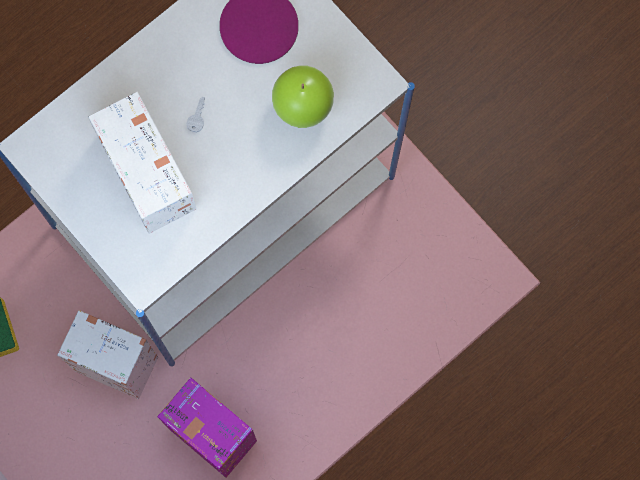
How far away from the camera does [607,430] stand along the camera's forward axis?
2843mm

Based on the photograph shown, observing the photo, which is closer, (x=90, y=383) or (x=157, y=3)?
(x=90, y=383)

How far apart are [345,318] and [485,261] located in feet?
0.67

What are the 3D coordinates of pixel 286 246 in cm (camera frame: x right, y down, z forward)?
(-4.5, 0.9, 202.9)

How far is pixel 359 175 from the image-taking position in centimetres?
205.2

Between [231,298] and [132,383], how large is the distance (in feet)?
0.65

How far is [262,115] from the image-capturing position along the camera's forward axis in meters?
1.67

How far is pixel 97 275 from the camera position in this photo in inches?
79.47

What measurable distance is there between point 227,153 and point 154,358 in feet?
1.38

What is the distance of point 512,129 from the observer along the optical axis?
2.97 metres

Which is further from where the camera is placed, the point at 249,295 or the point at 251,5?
the point at 249,295

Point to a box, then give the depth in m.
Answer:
(143, 162), 1.585 m

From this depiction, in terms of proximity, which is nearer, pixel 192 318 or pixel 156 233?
pixel 156 233

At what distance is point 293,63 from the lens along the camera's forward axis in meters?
1.69

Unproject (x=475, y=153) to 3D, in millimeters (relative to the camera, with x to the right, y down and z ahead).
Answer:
(305, -170, 2958)

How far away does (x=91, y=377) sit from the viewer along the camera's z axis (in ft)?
6.49

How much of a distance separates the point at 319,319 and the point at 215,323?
13.9cm

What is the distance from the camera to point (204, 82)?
168.1 cm
